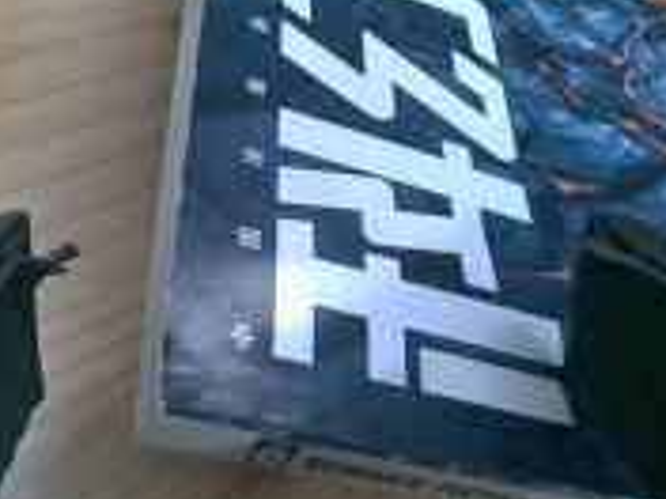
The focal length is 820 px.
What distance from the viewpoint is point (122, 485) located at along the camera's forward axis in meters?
0.131

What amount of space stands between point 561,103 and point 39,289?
0.097 m

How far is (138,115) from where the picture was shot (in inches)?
6.83

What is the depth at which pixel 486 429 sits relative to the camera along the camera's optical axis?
10.0cm

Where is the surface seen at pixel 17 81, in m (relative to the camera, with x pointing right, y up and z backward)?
(-0.066, 0.035, -0.163)

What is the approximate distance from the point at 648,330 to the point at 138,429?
0.170ft

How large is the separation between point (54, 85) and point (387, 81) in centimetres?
7.7

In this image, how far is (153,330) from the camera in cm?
9.1

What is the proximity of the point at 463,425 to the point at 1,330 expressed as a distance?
0.174 ft

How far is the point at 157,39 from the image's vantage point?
0.188m

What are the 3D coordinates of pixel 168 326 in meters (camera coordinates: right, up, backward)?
(-0.018, -0.008, -0.088)

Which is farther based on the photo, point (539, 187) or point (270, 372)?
point (539, 187)

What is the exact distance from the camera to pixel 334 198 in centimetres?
11.0

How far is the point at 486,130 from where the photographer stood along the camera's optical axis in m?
0.134

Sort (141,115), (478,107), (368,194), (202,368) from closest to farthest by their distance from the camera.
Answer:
1. (202,368)
2. (368,194)
3. (478,107)
4. (141,115)

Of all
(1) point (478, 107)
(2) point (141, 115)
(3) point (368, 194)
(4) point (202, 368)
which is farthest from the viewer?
(2) point (141, 115)

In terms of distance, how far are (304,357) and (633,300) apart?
0.034 metres

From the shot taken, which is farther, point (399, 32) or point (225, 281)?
point (399, 32)

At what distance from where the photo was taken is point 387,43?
0.135m

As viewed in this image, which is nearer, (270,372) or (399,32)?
(270,372)

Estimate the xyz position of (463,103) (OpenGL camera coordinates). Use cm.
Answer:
(2.0, 2.3, -13.5)

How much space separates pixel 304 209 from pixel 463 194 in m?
0.028

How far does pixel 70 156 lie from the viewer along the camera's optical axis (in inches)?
6.25
